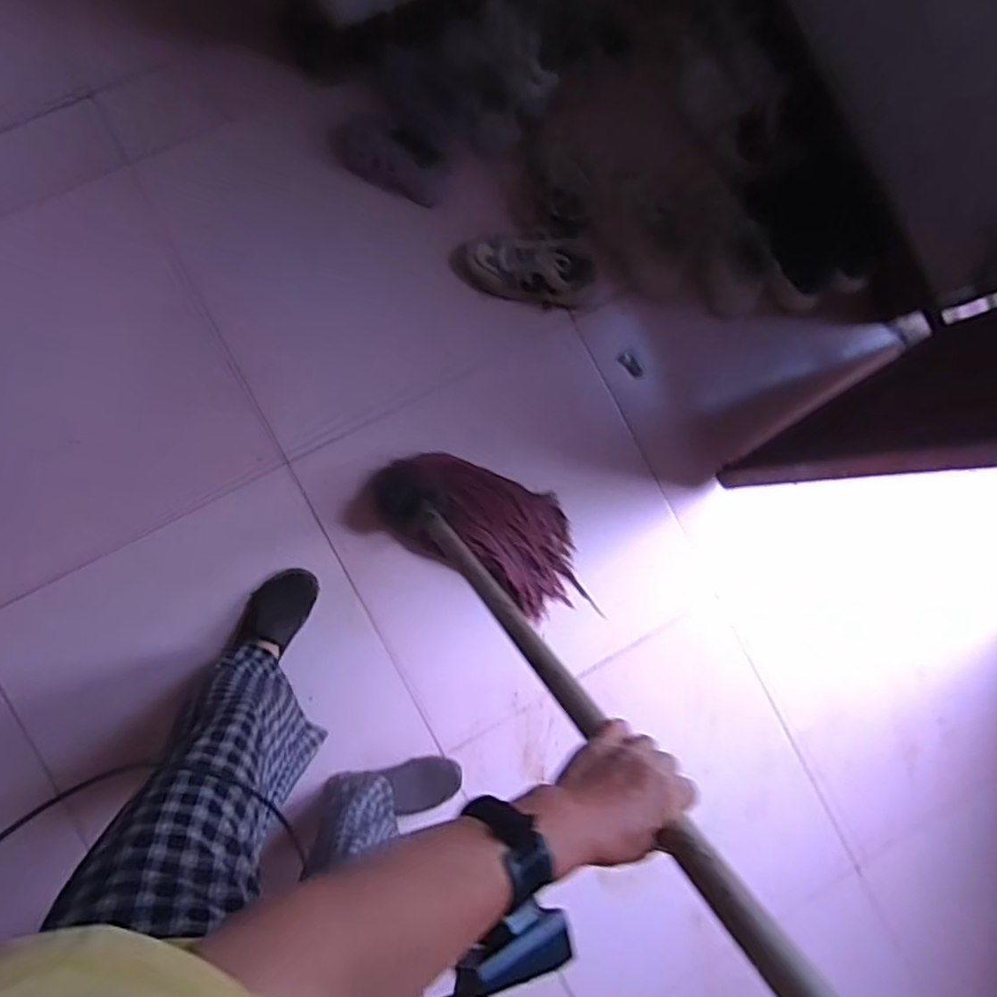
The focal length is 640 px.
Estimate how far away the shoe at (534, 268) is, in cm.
116.4
